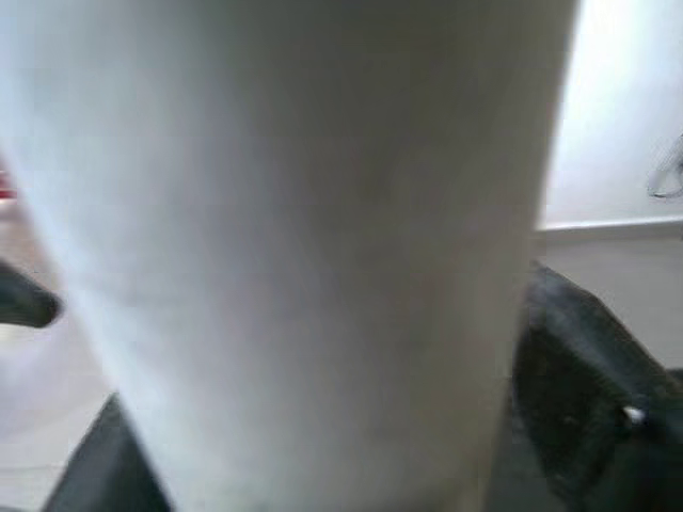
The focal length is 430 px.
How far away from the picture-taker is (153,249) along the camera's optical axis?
4.2 centimetres

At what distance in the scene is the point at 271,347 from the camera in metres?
0.047

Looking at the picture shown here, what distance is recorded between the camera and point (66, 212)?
1.56 inches

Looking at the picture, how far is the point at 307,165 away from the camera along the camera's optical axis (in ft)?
0.123

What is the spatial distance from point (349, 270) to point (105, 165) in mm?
24

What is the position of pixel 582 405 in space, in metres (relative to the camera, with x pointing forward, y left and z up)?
(0.057, -0.032, -0.021)

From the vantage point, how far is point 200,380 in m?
0.050

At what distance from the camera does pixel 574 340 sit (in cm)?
5.4

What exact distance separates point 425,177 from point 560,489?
5.9 cm

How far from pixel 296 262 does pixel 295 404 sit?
19 millimetres

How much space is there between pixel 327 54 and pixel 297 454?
47 millimetres

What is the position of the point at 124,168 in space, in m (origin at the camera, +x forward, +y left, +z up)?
(0.036, 0.018, 0.007)

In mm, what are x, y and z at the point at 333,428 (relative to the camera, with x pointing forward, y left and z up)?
(52, 1, -21)

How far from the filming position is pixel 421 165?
37mm

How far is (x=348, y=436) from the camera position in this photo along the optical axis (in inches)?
2.06

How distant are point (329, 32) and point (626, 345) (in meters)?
0.057

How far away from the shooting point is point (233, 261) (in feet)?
0.136

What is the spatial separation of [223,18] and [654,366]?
2.69 inches
